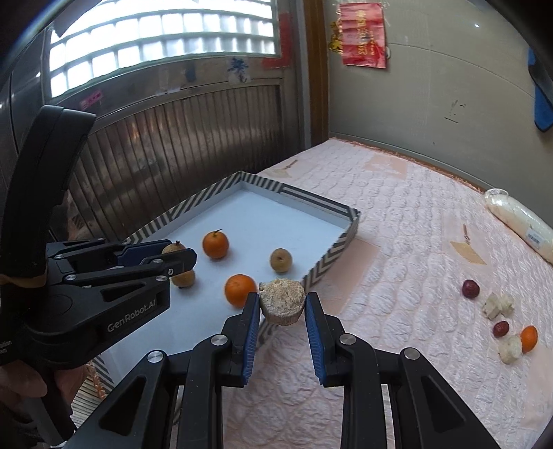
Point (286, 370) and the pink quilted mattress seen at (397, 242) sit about 21.3 centimetres from each other.
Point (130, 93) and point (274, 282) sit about 42.8 centimetres from each other.
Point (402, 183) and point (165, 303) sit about 45.8 centimetres from each other.
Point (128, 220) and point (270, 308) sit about 41.4 centimetres from each other.
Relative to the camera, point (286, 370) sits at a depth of 15.5 centimetres.
